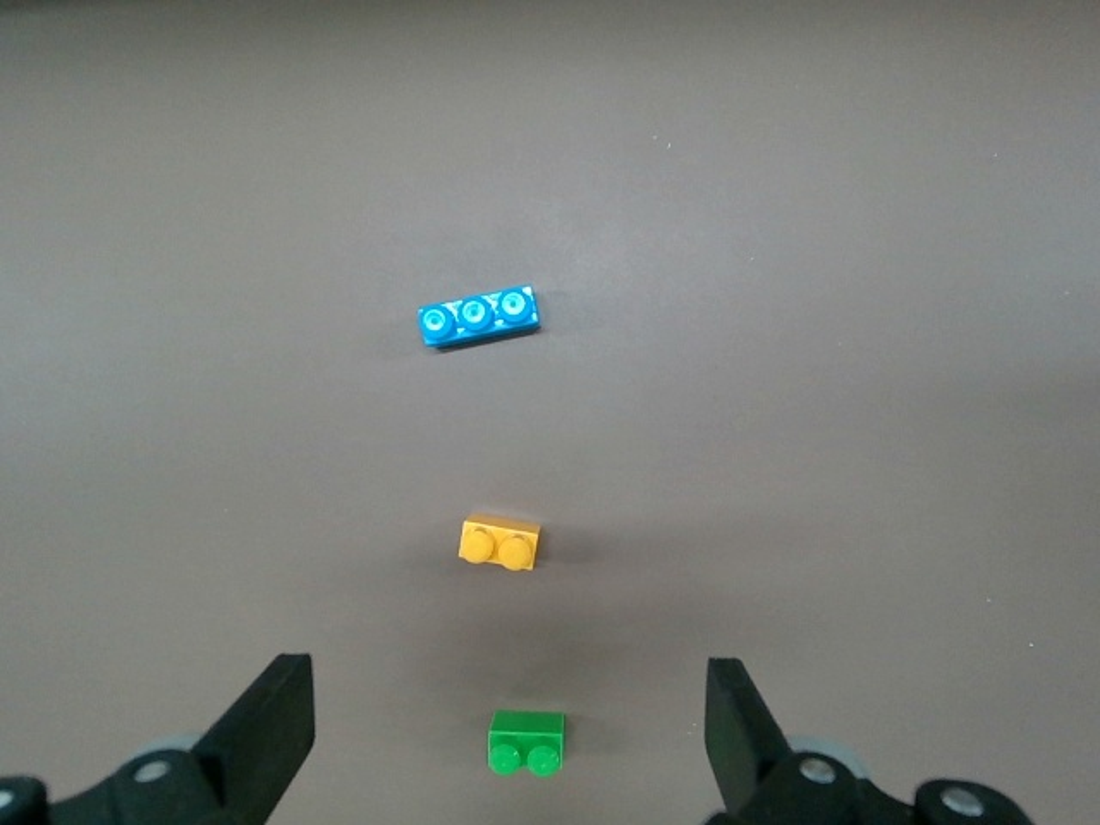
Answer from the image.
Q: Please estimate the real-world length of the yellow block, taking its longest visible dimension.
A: 6.0 cm
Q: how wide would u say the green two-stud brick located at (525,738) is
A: 4.4 cm
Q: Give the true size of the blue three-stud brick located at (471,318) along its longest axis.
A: 9.3 cm
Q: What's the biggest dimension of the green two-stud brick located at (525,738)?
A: 6.2 cm
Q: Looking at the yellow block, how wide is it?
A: 3.6 cm
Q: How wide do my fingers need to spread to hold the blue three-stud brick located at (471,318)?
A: 3.6 cm
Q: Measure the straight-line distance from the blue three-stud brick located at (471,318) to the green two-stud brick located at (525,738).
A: 35.0 cm
